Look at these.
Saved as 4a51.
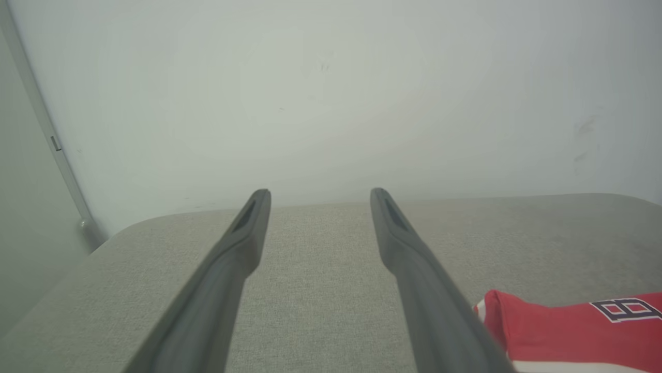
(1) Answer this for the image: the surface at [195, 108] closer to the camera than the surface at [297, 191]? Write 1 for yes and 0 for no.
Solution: 1
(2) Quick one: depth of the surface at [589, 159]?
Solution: 71.1 cm.
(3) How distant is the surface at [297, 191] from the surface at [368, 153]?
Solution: 21.4 cm.
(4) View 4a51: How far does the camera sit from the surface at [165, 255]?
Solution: 36.2 cm.
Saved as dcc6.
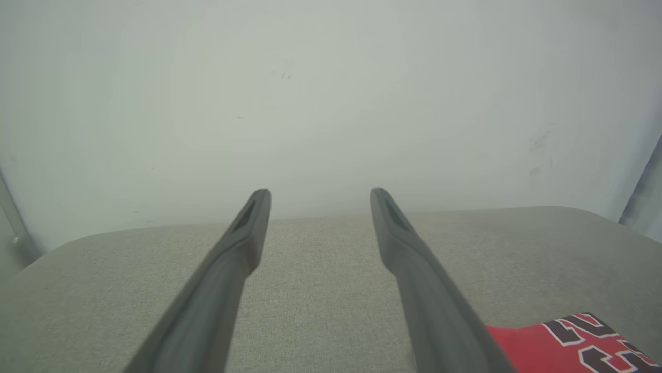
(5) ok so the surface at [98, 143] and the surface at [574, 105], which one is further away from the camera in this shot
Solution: The surface at [574, 105].
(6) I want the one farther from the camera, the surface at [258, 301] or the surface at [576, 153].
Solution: The surface at [576, 153].
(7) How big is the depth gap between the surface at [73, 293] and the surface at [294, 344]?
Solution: 4.9 cm.
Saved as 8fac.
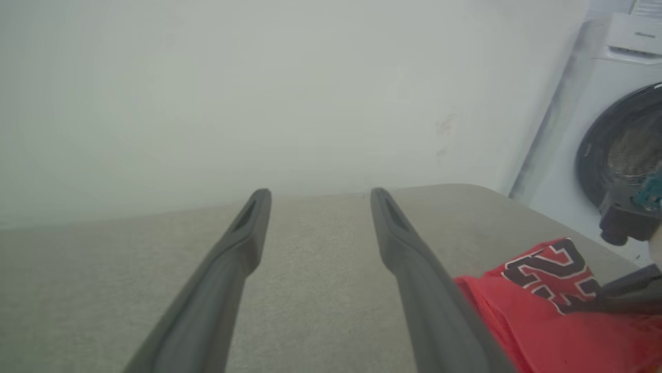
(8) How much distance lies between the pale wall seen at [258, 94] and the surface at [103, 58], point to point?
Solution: 27.0 cm.
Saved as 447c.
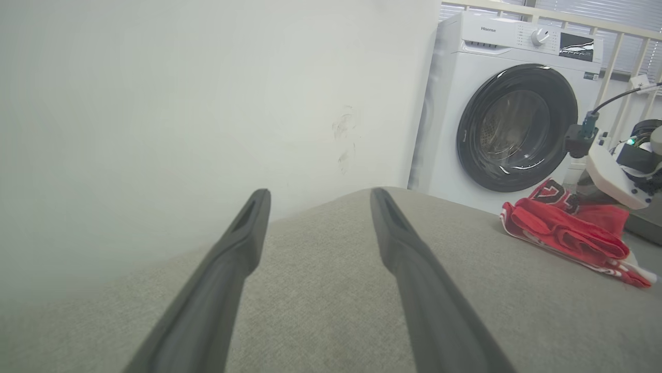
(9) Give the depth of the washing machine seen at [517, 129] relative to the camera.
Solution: 96.9 cm.
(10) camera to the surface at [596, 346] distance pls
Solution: 20.0 cm.
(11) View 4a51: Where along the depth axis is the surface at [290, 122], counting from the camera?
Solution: 61.6 cm.
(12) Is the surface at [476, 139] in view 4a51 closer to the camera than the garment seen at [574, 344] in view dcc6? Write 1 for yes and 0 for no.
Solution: 0
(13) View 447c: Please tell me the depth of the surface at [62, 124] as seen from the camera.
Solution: 30.9 cm.
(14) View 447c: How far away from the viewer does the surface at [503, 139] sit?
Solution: 97.3 cm.
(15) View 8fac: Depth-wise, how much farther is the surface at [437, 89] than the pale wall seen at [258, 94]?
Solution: 17.8 cm.
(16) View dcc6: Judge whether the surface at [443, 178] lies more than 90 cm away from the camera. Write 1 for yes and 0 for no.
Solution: 0
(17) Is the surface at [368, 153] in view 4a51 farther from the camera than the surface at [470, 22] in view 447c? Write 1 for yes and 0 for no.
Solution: 0
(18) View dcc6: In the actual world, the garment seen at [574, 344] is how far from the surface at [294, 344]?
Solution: 26.2 cm.
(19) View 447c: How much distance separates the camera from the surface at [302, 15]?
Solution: 53.6 cm.
